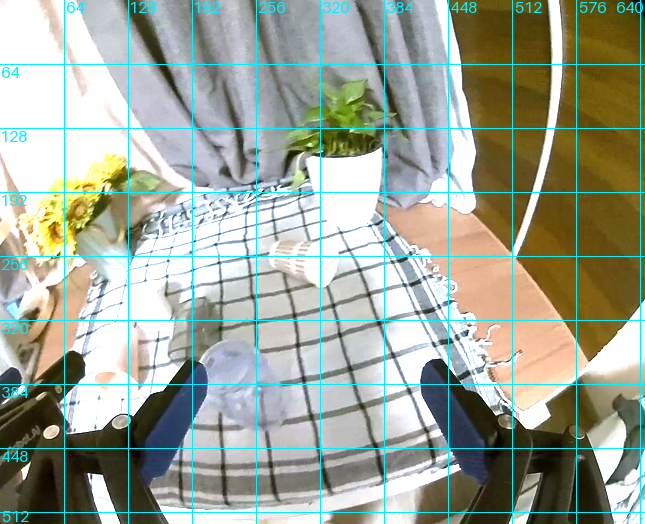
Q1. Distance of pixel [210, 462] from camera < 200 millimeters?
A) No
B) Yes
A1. A)

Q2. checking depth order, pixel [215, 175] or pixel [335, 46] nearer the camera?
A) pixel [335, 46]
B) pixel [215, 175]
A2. A)

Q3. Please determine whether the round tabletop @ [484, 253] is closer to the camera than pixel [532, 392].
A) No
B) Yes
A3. A)

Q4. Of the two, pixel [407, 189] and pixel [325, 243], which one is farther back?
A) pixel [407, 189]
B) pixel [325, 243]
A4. A)

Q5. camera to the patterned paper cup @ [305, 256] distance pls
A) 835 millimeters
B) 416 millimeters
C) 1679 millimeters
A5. B)

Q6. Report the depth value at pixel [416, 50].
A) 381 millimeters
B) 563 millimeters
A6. A)

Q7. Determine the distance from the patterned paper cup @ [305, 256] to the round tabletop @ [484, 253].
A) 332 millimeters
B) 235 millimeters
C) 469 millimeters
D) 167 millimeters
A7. A)

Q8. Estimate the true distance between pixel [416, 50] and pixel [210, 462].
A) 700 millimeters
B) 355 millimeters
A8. A)

